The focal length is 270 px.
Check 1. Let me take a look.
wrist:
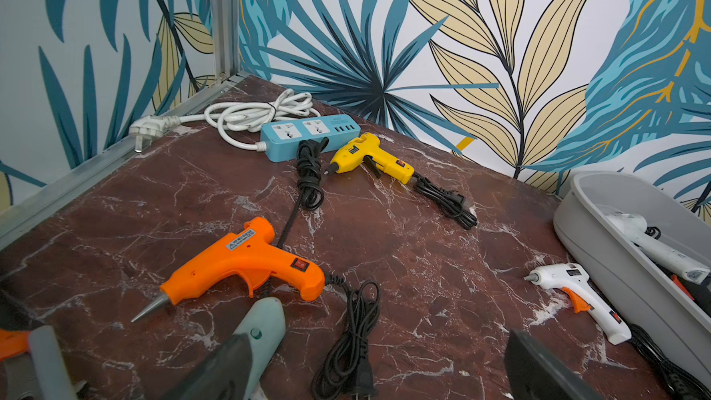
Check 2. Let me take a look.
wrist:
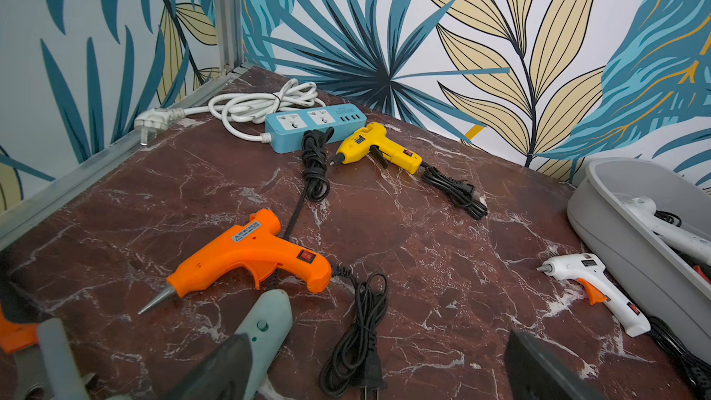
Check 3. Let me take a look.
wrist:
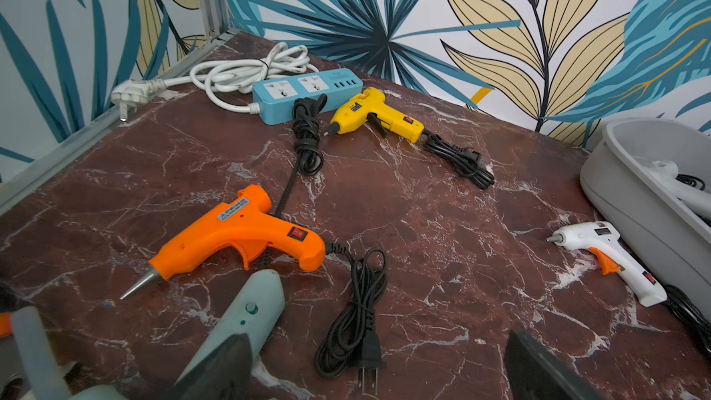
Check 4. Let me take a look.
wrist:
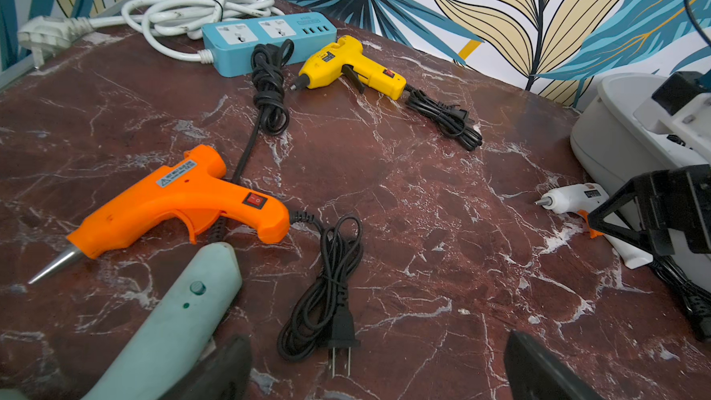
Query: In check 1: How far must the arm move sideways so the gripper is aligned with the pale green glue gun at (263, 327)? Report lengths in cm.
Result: left 9.3
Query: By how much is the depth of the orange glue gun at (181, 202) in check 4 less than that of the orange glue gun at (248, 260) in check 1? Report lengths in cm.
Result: 6.0
